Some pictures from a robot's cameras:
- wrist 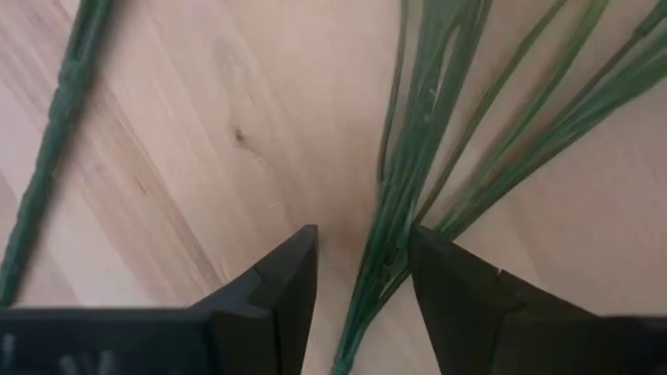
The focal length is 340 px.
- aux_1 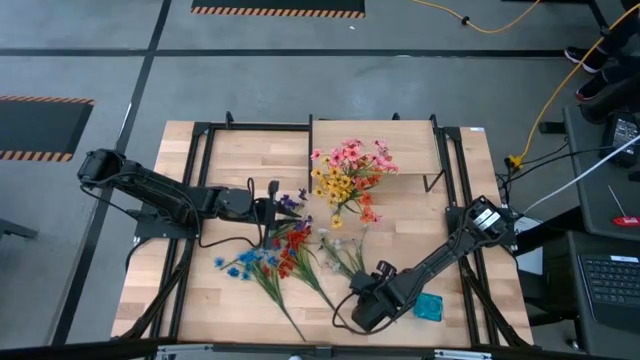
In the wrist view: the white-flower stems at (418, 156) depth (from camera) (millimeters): 99
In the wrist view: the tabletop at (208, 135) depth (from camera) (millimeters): 104
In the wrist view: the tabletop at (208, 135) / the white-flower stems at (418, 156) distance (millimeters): 64
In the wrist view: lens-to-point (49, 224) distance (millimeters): 109
